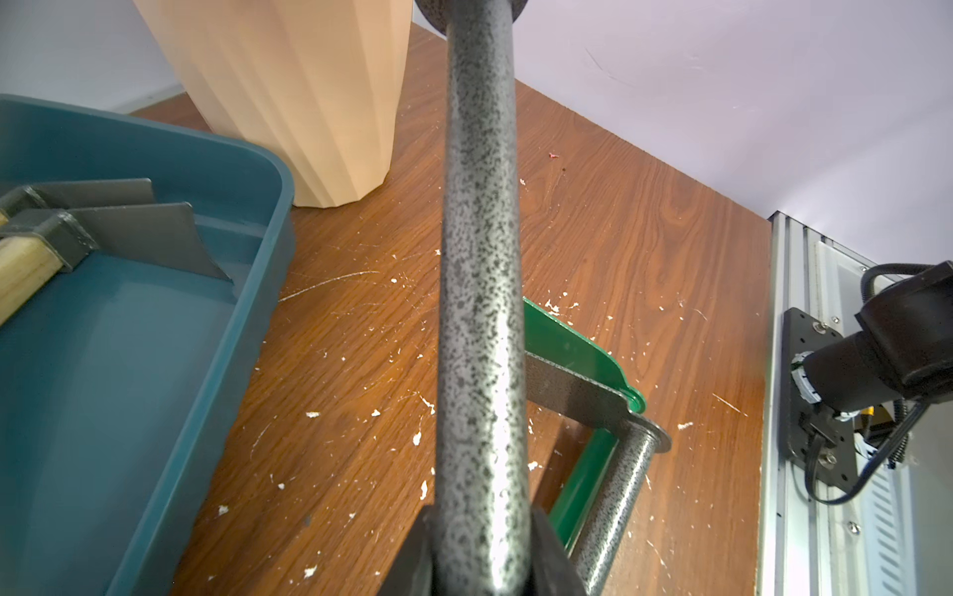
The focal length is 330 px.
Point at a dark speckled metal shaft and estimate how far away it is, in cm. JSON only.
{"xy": [481, 528], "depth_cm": 6.3}
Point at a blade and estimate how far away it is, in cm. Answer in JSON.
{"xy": [140, 232], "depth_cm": 24.7}
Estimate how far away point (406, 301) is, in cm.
30.5
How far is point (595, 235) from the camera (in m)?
0.407
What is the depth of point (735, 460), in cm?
29.9
